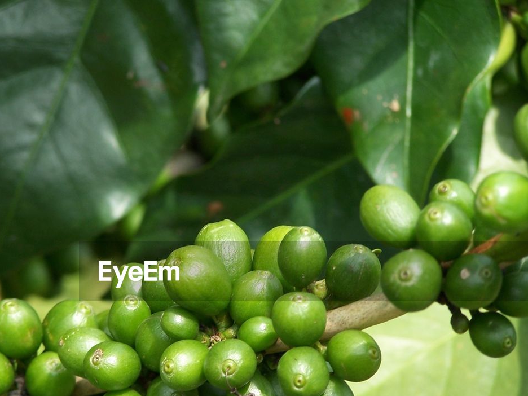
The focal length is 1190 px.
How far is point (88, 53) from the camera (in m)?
0.32
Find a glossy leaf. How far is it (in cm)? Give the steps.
Position in the image: (269, 181)
Edges: (141, 229), (351, 153)
Size in the image = sqrt((351 - 141)**2 + (229 - 153)**2) = 223 px
Actual size ~ 6.1 cm
Depth = focal length * actual size / size in the image = 1190 * 6.1 / 223 = 32.6 cm
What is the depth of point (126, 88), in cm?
32.1
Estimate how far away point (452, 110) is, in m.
0.28
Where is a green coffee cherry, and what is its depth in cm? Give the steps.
Position in the image: (199, 281)
Edges: (179, 248), (219, 312)
Size in the image = sqrt((219 - 179)**2 + (312 - 248)**2) = 75 px
Actual size ~ 1.4 cm
Depth = focal length * actual size / size in the image = 1190 * 1.4 / 75 = 22.2 cm
